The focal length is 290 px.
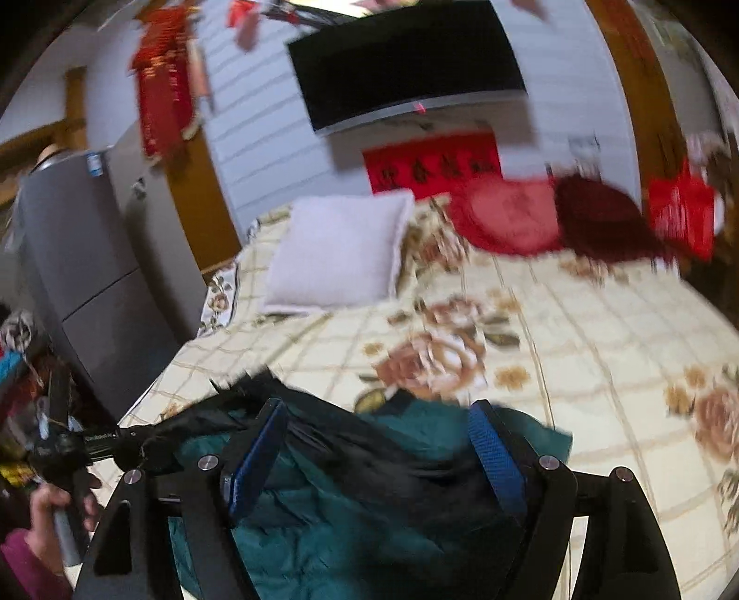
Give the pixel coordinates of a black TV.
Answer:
(408,63)

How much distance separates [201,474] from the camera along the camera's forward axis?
5.9cm

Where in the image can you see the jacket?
(334,524)

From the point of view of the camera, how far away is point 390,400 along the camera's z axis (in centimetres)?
33.7

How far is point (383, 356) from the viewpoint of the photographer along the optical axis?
498 millimetres

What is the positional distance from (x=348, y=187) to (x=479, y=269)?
22.95 inches

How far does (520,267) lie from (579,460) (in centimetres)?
64.0

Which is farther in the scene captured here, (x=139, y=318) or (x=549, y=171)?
(x=139, y=318)

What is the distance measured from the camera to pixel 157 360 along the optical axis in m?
1.19

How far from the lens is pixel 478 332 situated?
1.582 feet

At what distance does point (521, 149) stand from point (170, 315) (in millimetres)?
2024

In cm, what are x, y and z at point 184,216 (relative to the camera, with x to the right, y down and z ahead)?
(-92.6, -44.4, 119.8)

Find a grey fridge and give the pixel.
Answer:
[91, 258]

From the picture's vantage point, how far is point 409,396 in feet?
1.13

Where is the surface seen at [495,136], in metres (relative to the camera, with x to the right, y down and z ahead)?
(0.447, -0.605, 0.847)

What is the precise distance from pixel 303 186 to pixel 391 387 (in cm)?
93.6

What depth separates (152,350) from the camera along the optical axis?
1.16 metres

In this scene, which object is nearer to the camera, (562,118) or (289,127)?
(562,118)

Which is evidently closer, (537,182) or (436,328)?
(436,328)

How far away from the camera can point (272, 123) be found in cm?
96.8
